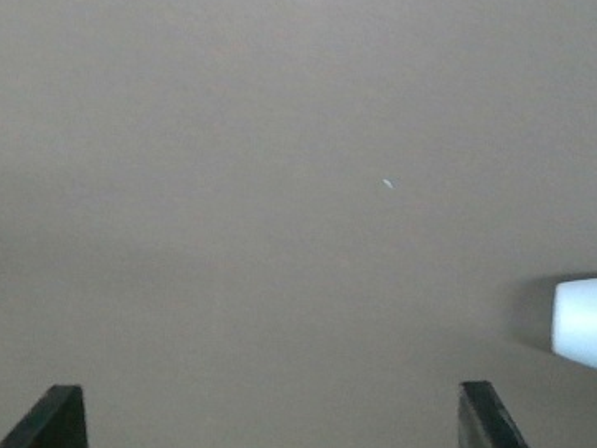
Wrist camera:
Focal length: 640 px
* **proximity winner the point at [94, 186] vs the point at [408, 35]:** point at [408, 35]
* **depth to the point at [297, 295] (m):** 0.558
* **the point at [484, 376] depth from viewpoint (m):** 0.529
